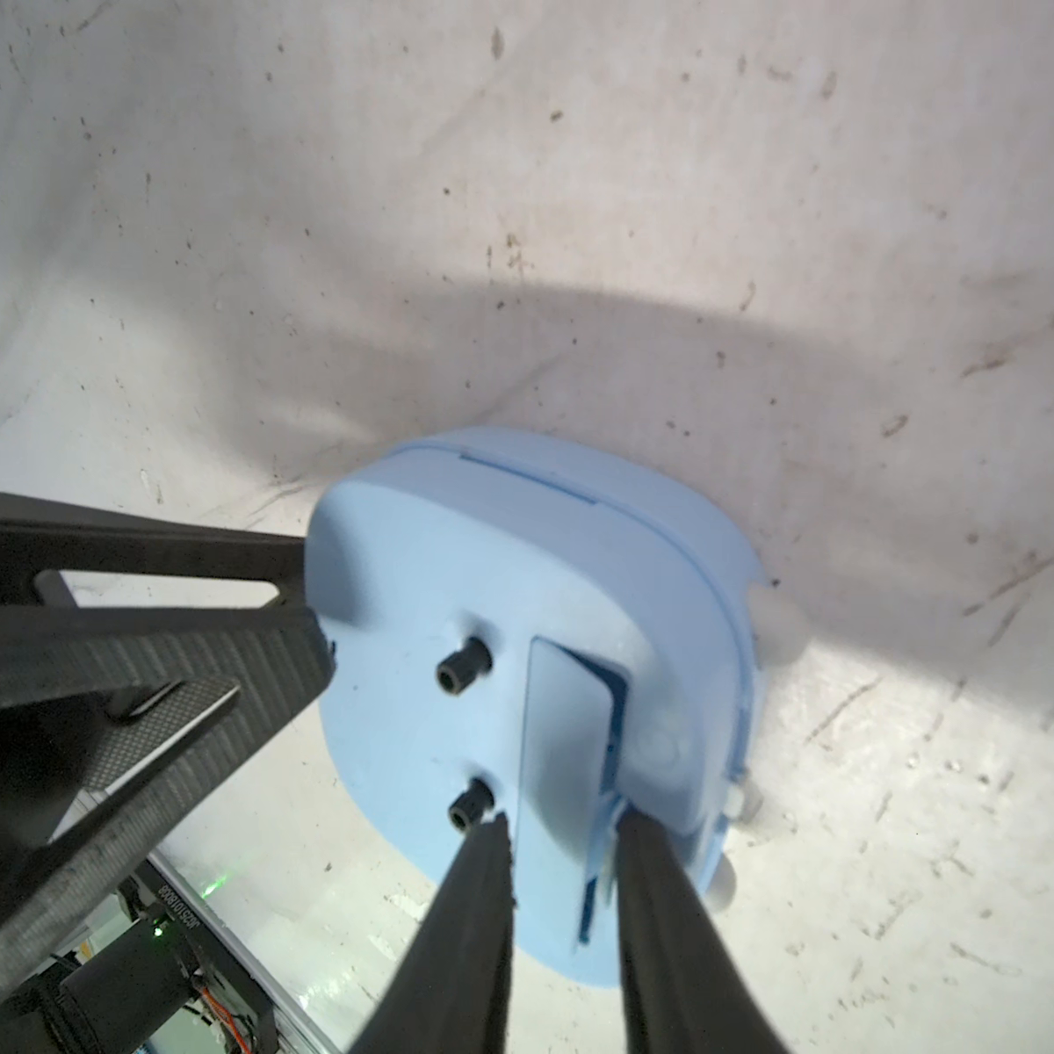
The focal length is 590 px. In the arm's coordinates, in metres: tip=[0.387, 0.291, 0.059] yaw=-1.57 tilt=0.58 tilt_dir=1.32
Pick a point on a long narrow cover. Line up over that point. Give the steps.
Long narrow cover: at (563, 731)
Going straight down, the gripper lands at: (571, 840)
Error right in the picture ≈ -0.002 m
Error up in the picture ≈ 0.019 m
Picture right, in the arm's axes = (cos(yaw), sin(yaw)) = (cos(-1.57), sin(-1.57)) = (0.001, -1.000)
Picture up, in the arm's axes = (-sin(yaw), cos(yaw)) = (1.000, 0.001)
Move = error right × picture right + error up × picture up = -0.002 × (0.001, -1.000) + 0.019 × (1.000, 0.001) = (0.019, 0.002) m
Target = tip + move = (0.387, 0.291) + (0.019, 0.002) = (0.406, 0.293) m
Distance to move = √(0.019² + 0.002²) = 0.019 m
Lined up before moving (within 0.02 m)? 0.019 < 0.02, so yes
